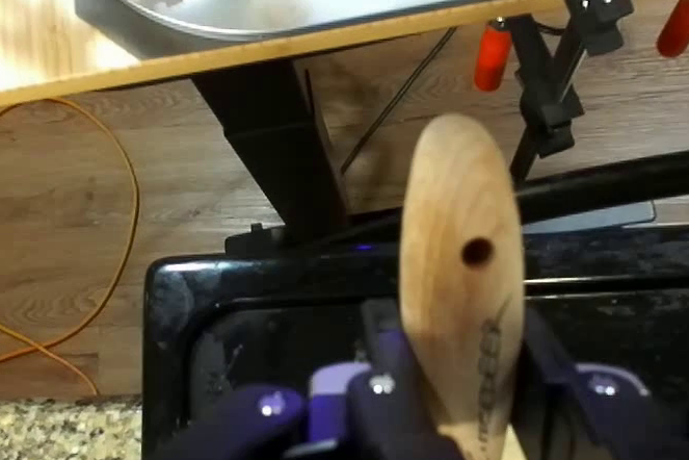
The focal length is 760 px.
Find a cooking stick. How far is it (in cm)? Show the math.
Pixel: (461, 274)
Endpoints: (400, 311), (524, 311)
Size in pixels = 524 - 400 = 124 px
Physical size ~ 2.3 cm
Distance from the camera = focal length * physical size / size in pixels = 760 * 2.3 / 124 = 14.1 cm
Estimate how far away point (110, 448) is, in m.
0.404
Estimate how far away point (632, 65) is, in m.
1.285
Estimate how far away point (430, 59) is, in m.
1.307
